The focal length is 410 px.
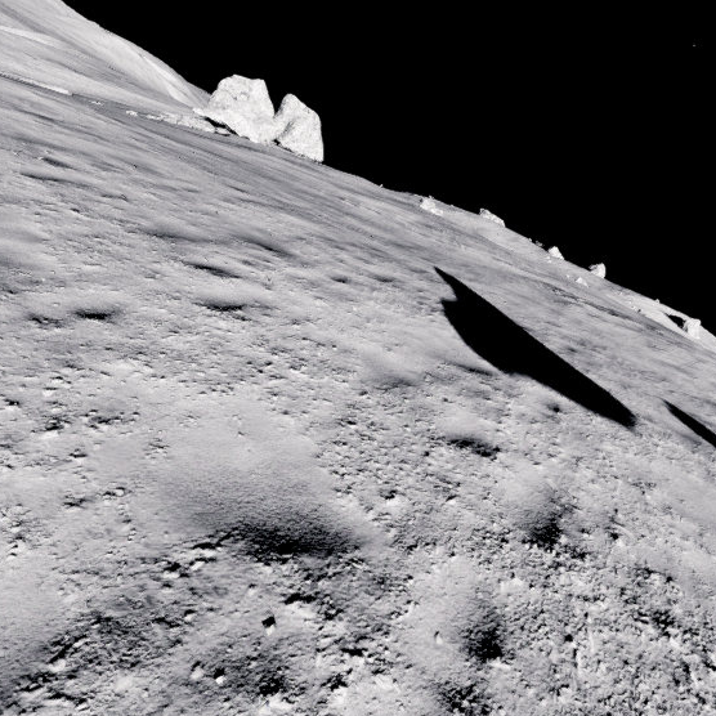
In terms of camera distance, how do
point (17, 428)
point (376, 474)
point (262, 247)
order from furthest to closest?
point (262, 247) > point (376, 474) > point (17, 428)

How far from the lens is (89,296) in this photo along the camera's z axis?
13.7 ft

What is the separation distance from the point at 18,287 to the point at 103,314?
75 centimetres

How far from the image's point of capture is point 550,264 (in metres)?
77.5

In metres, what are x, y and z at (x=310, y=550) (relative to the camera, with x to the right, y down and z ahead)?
(-0.29, 1.21, 2.70)

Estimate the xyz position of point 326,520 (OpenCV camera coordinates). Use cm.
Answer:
(-21, 112, 293)

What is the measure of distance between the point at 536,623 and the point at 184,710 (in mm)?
2183

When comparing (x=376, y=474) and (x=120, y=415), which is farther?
(x=376, y=474)

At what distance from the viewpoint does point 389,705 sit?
7.03 ft

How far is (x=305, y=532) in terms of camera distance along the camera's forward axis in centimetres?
279

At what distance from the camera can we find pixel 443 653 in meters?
2.45

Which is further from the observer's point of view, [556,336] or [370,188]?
[370,188]

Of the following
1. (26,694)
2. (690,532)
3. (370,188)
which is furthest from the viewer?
(370,188)

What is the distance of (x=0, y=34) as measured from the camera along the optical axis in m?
44.3

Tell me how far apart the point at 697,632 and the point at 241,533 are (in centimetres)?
363

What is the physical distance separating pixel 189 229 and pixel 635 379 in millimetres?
9853

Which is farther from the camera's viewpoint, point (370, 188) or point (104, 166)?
point (370, 188)

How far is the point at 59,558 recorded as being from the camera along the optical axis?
2.19 metres

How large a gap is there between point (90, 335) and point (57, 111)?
1066 cm

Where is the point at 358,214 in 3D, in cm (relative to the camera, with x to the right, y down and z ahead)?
(5, -536, 1505)

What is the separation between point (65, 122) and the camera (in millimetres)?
9844

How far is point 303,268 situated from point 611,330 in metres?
11.3

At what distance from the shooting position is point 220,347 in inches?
167
